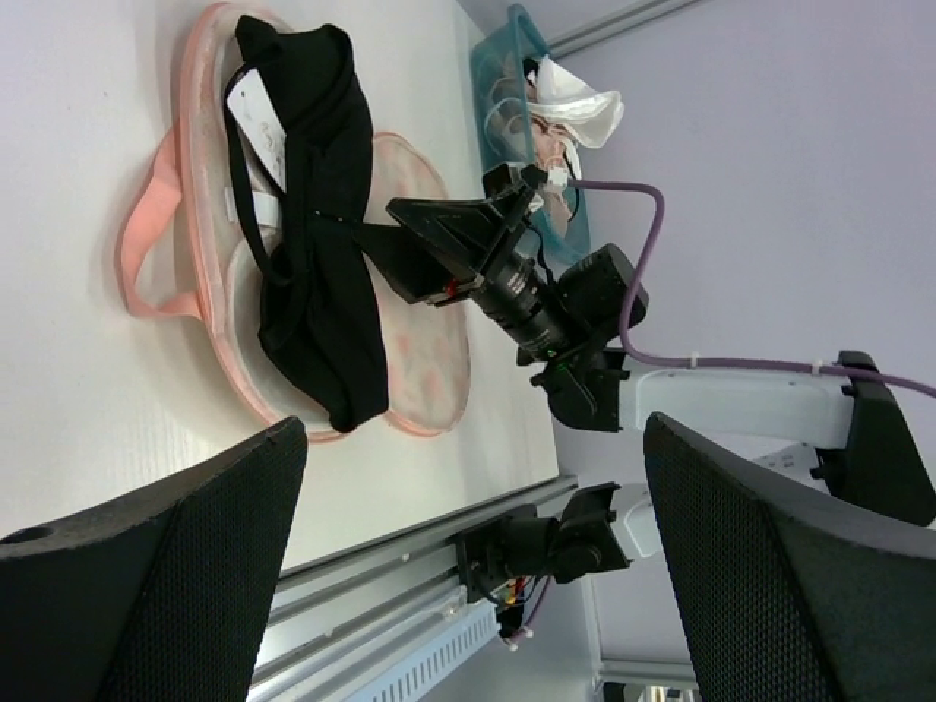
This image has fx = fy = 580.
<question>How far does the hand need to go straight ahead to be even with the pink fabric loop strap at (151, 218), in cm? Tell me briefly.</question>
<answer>18.4 cm ahead.</answer>
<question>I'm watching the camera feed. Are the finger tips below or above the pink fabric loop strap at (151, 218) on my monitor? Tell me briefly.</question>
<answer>The finger tips appear below the pink fabric loop strap at (151, 218) in the camera image.</answer>
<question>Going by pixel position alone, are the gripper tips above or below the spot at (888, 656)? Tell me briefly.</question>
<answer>The gripper tips appear above the spot at (888, 656) in the picture.</answer>
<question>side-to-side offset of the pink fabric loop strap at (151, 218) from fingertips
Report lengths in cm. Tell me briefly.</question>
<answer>From here, 18.2 cm to the left.</answer>
